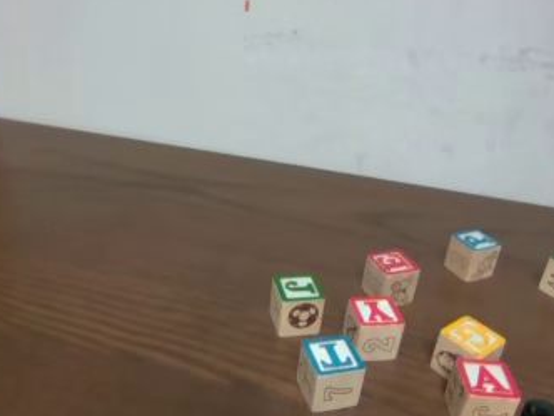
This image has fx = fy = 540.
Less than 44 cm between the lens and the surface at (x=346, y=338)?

yes

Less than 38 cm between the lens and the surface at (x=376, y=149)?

no

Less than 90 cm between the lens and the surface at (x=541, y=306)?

yes

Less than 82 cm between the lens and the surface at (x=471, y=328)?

yes

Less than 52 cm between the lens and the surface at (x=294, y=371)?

yes

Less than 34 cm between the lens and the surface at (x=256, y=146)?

no

